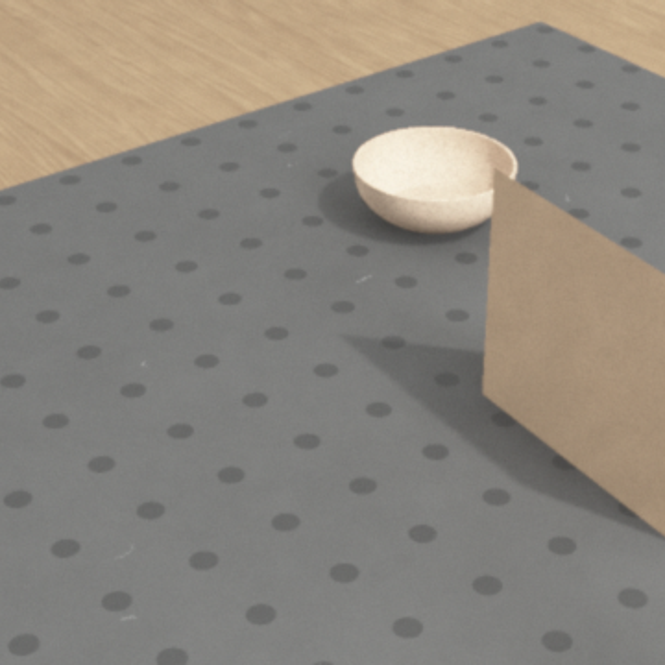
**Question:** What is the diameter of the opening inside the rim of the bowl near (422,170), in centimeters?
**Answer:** Approx. 10 centimetres

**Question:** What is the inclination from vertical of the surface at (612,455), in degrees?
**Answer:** Approx. 0°

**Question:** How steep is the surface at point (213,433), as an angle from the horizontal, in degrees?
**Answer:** Approx. 0°

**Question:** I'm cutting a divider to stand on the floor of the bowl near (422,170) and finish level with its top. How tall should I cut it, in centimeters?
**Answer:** Approx. 3 centimetres

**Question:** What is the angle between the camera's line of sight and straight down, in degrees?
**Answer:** Approx. 57°

